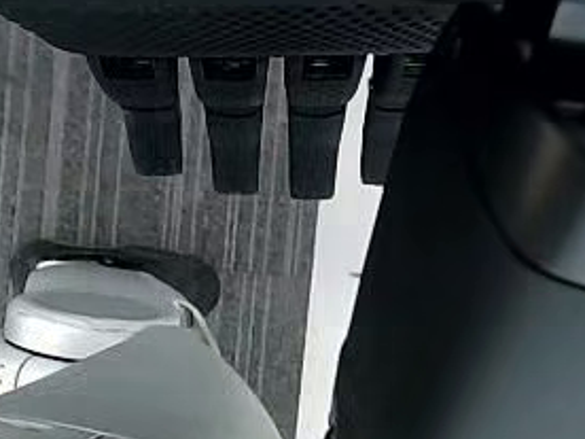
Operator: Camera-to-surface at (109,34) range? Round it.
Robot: 9 centimetres
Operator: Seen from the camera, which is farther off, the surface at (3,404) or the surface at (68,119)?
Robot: The surface at (68,119)
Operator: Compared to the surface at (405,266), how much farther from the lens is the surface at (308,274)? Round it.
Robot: 63 centimetres
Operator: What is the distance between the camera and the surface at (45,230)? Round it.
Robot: 60 centimetres
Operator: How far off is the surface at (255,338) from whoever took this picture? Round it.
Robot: 69 centimetres
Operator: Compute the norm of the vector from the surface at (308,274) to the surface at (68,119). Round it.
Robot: 30 centimetres
